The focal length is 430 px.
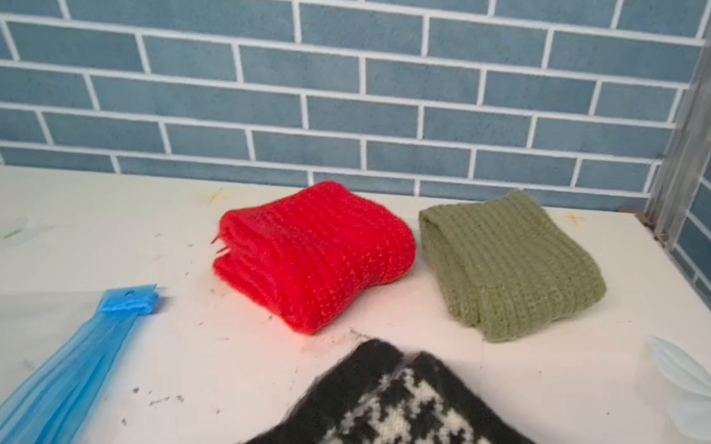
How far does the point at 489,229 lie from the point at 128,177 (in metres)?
0.368

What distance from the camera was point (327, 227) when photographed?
324mm

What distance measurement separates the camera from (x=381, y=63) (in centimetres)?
43.7

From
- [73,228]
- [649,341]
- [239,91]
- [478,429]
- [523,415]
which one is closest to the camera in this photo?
[478,429]

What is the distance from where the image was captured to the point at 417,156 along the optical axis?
0.475 metres

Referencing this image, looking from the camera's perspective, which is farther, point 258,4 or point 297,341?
point 258,4

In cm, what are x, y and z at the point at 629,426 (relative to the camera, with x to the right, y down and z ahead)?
(16.4, 11.5, 22.4)

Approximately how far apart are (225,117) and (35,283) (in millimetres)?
216

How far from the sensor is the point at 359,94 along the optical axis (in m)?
0.454

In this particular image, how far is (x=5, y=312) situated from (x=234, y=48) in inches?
10.61

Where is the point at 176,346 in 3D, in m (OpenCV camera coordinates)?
(-0.108, 0.074, 0.295)

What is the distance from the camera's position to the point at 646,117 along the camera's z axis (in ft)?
1.370

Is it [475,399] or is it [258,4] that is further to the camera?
[258,4]

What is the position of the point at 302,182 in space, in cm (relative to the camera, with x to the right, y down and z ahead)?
(-5.4, -4.0, 50.7)

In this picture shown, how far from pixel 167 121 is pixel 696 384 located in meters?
0.529

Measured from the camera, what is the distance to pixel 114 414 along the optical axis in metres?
0.256

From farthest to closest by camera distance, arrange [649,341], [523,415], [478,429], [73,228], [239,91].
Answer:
1. [239,91]
2. [73,228]
3. [649,341]
4. [523,415]
5. [478,429]

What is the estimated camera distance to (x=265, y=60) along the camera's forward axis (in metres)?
0.455

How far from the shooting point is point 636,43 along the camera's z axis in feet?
1.276

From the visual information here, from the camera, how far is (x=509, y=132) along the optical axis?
44.7cm

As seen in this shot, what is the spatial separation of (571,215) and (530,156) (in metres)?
0.077

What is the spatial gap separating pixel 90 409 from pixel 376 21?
35.6 cm

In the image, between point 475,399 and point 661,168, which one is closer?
point 475,399
